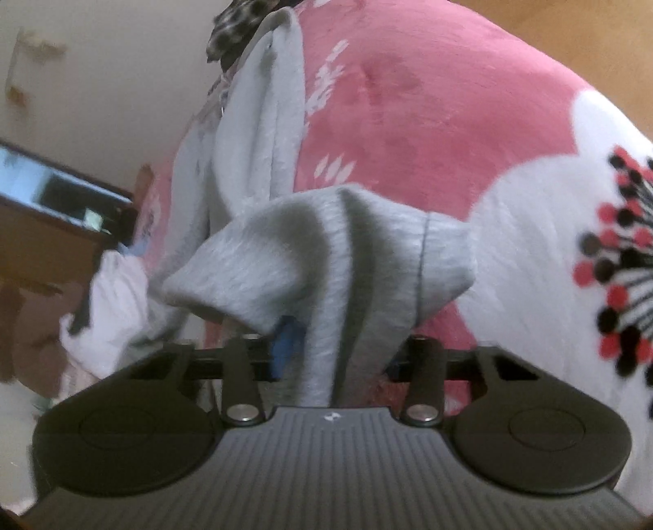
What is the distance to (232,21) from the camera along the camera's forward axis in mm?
503

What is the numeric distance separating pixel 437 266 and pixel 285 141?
21.5 centimetres

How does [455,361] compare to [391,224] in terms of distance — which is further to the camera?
[391,224]

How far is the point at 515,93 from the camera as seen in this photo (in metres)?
0.144

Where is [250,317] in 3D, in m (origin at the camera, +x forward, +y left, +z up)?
(0.128, 0.034, -0.027)

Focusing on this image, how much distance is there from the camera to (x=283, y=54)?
12.33 inches

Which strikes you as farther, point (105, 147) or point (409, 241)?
point (105, 147)

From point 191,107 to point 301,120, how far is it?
157.7cm

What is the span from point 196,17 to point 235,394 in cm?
164.8

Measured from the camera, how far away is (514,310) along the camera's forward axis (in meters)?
0.111

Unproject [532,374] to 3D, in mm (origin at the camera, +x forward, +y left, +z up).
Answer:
(64, -54, -32)

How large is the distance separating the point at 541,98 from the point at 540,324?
0.131 meters

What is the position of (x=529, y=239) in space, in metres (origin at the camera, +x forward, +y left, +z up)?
(0.116, -0.090, 0.007)

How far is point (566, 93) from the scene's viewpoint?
0.397 feet

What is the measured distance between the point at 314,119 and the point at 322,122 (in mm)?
13

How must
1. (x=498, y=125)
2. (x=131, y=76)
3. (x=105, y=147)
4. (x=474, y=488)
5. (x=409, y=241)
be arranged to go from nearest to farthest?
1. (x=474, y=488)
2. (x=409, y=241)
3. (x=498, y=125)
4. (x=131, y=76)
5. (x=105, y=147)

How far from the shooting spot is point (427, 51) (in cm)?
20.2

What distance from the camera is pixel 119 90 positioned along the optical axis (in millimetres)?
1209

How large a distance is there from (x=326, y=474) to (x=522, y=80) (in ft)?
0.711

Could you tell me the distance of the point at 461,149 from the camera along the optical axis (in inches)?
6.36

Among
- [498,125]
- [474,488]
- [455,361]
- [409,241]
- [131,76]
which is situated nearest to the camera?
[474,488]

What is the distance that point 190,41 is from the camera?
3.728ft

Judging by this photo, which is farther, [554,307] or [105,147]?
[105,147]
